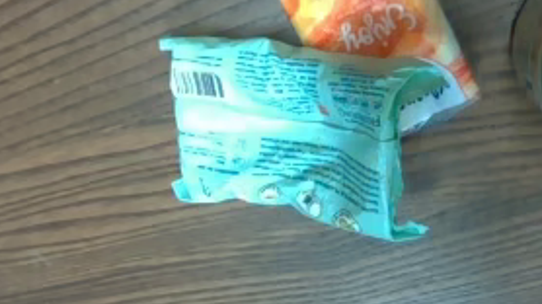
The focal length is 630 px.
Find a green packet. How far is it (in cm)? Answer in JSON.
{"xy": [283, 108], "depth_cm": 24.9}
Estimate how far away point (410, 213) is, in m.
0.288
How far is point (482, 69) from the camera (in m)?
0.266
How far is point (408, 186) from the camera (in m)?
0.285
